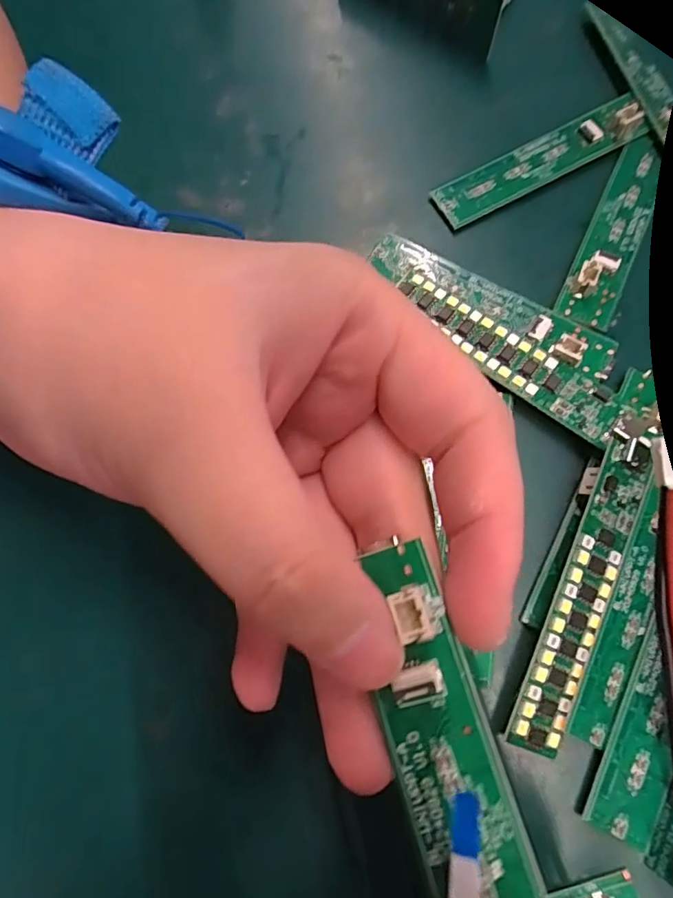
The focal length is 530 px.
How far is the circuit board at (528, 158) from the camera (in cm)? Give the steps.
Opposite edges: (439, 213), (642, 111)
Actual size: about 8.0 cm
Size in the image = sqrt((642 - 439)^2 + (213 - 111)^2) = 227 px
Distance from the camera = focal length * actual size / size in the image = 530 * 8.0 / 227 = 18.7 cm
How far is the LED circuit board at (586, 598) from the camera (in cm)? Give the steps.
Opposite edges: (634, 447), (528, 749)
Actual size: about 8.4 cm
Size in the image = sqrt((634 - 528)^2 + (749 - 447)^2) = 320 px
Distance from the camera = focal length * actual size / size in the image = 530 * 8.4 / 320 = 13.9 cm
